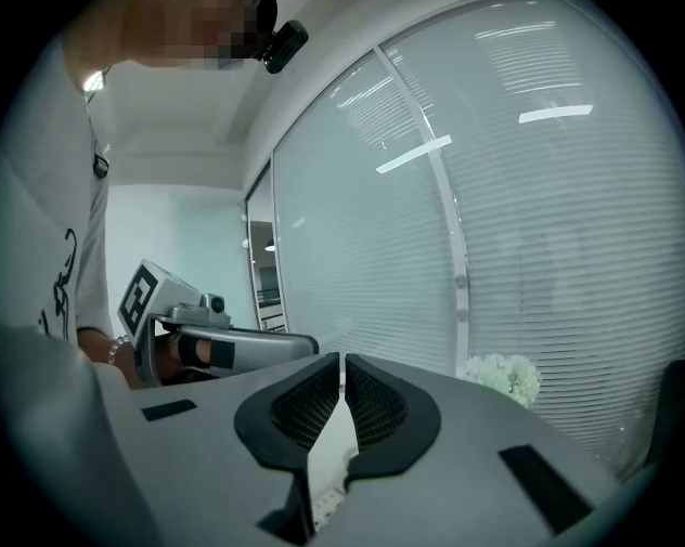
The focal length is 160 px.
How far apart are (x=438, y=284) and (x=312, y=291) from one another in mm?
596

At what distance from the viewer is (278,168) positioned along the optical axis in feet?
3.435

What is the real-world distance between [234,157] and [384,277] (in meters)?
2.296

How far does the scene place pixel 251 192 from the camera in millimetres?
1643

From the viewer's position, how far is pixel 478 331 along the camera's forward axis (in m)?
0.353

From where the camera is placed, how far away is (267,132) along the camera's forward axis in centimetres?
111.6

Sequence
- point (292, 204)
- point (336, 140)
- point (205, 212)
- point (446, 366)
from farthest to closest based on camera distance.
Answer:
point (205, 212), point (292, 204), point (336, 140), point (446, 366)

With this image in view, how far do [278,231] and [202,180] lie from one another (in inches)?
53.57

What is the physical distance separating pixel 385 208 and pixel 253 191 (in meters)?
1.762

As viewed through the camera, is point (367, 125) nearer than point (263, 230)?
Yes

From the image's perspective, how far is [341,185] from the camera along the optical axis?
0.655 metres

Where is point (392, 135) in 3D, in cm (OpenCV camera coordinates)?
(18.5, -50.3, 47.8)

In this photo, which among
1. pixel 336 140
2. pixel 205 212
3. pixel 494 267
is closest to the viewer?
pixel 494 267

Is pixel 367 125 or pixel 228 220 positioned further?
pixel 228 220

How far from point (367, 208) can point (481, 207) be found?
37.2 centimetres

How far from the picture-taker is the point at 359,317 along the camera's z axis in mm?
646

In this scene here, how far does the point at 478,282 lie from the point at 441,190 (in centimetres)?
28.0

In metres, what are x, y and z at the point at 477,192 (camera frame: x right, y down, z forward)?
(0.362, -0.217, 0.338)

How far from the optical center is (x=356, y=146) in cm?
58.6

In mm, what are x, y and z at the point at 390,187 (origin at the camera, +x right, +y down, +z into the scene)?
(167, -295, 514)

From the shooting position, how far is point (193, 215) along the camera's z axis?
1.304 meters

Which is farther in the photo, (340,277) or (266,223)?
(266,223)

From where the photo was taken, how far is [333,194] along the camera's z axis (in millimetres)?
695
